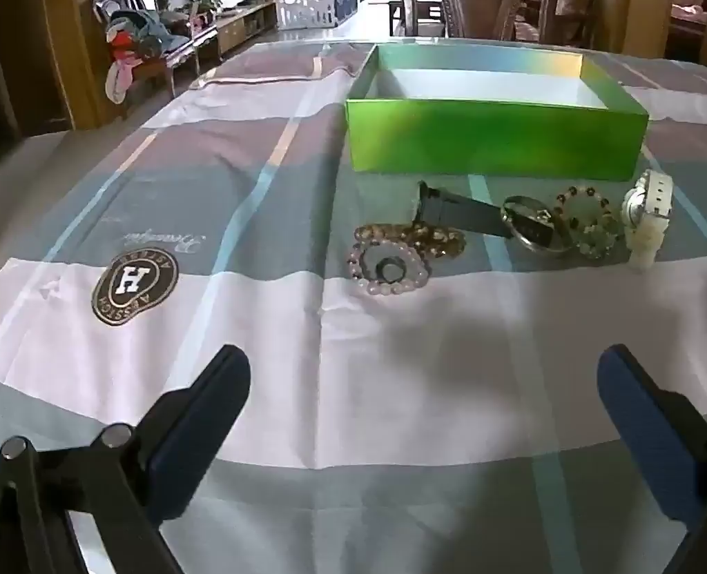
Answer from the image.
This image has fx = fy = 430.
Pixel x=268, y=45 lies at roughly 774 mm from the camera.
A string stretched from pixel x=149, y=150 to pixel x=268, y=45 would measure 453 mm.
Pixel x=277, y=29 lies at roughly 4298 mm from the camera.
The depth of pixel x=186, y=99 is 591 mm.
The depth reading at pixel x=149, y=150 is 474 mm.
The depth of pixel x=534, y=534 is 158 mm.
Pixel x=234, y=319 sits 268 mm from the camera.
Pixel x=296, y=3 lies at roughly 4064 mm from the camera.
